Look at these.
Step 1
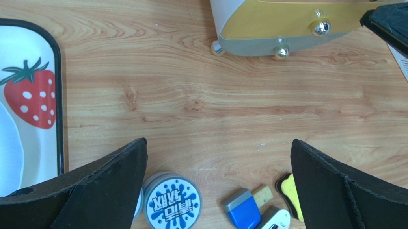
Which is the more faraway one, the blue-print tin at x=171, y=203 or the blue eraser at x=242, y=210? blue eraser
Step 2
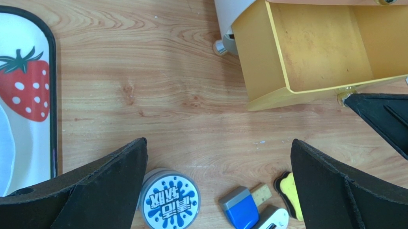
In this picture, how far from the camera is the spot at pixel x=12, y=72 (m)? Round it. 0.30
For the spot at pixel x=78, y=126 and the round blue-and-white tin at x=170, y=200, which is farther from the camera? spot at pixel x=78, y=126
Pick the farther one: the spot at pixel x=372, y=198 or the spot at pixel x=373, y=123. spot at pixel x=373, y=123
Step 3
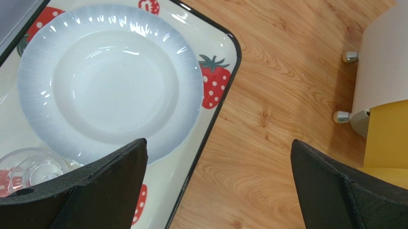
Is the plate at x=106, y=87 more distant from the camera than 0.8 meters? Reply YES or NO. NO.
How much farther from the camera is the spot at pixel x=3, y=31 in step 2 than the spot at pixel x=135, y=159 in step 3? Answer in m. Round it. 0.17
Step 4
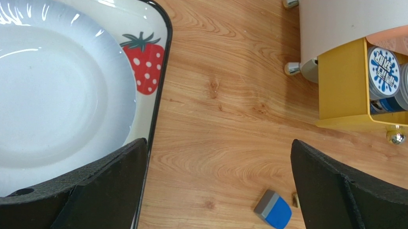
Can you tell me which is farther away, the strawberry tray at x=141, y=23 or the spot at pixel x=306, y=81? spot at pixel x=306, y=81
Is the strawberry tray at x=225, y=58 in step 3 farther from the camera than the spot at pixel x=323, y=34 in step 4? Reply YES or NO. YES.
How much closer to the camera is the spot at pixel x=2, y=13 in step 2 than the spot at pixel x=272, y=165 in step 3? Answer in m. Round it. 0.11
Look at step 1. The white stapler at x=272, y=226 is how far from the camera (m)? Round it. 0.36
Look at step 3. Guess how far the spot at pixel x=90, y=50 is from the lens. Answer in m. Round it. 0.33
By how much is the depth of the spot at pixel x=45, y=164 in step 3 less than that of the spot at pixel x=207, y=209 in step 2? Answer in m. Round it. 0.05
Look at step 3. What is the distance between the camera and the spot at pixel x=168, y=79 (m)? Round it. 0.35
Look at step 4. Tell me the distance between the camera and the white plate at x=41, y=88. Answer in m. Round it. 0.29
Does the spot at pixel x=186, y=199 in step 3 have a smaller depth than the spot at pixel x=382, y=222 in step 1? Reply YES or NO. NO.
